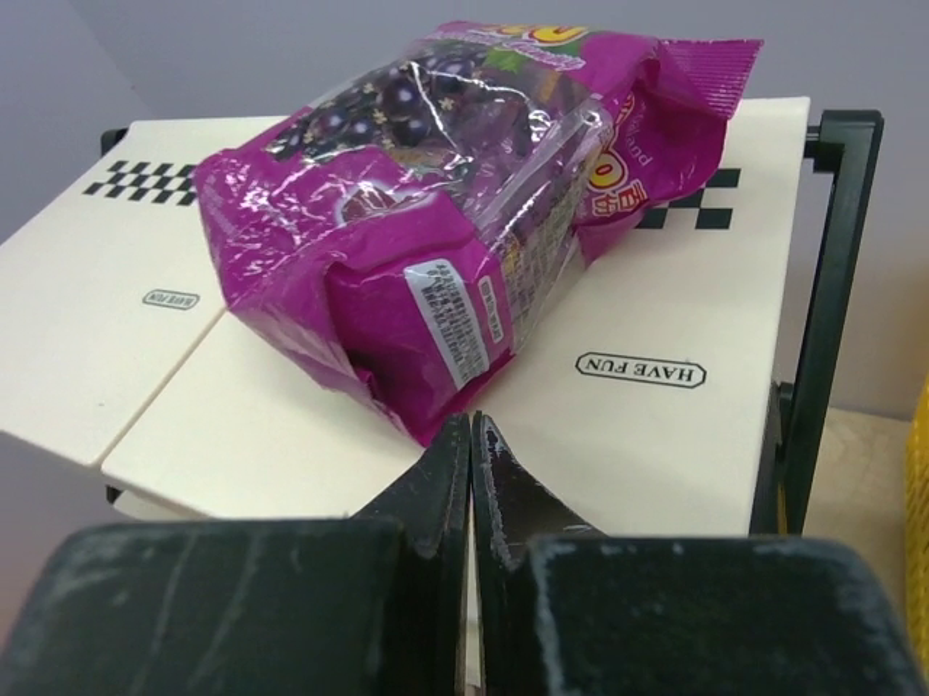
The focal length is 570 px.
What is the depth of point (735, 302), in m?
0.191
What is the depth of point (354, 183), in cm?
16.7
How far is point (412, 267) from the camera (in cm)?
14.2
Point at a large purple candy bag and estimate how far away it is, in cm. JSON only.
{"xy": [395, 231], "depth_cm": 14.6}
